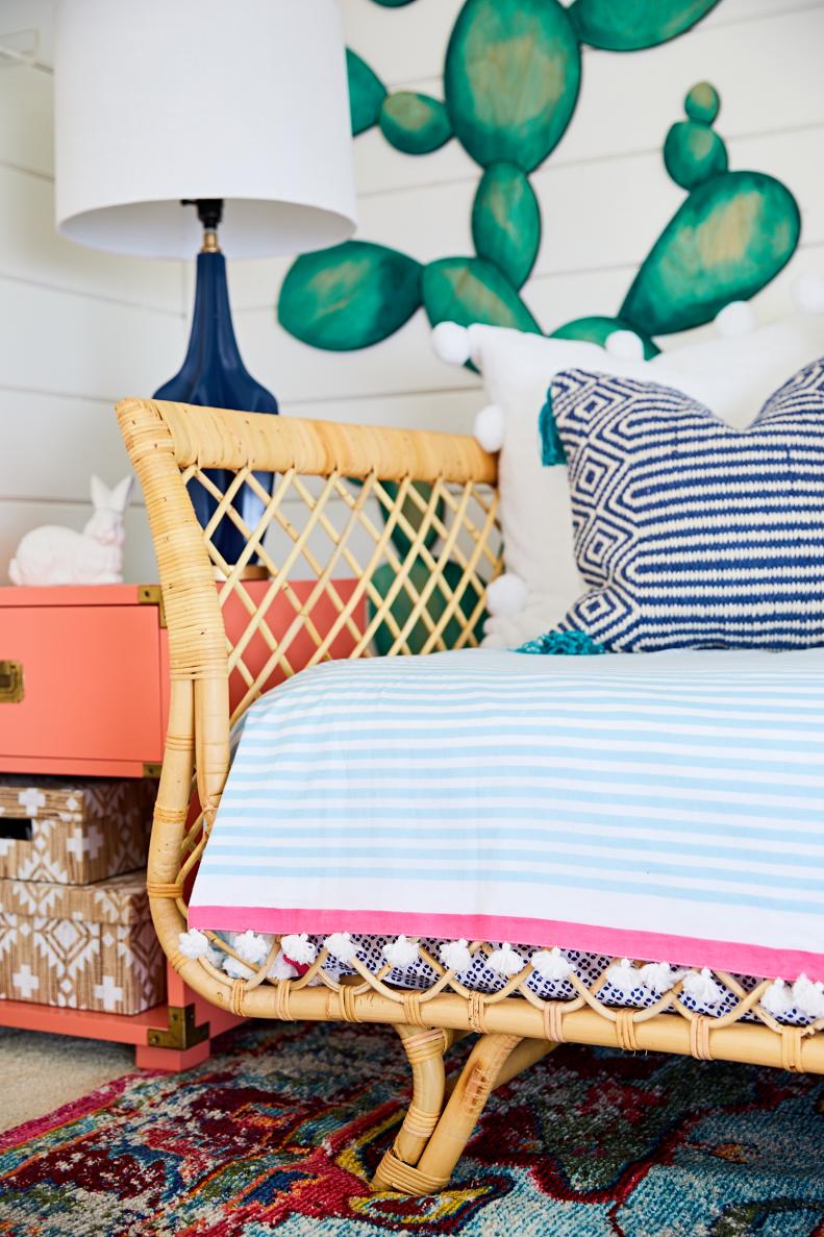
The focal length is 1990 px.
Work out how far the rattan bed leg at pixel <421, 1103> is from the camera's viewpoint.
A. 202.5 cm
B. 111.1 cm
A.
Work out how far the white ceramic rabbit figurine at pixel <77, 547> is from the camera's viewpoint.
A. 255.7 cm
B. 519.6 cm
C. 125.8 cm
A.
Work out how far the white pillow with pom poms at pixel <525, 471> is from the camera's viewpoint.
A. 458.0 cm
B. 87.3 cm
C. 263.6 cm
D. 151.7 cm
C.
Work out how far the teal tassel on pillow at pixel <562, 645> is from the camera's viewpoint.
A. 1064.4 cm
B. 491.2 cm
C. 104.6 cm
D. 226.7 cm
D.
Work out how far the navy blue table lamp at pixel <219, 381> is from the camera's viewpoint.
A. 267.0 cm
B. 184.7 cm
A.
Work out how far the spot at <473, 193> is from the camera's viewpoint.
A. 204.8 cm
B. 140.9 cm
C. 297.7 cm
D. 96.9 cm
C.
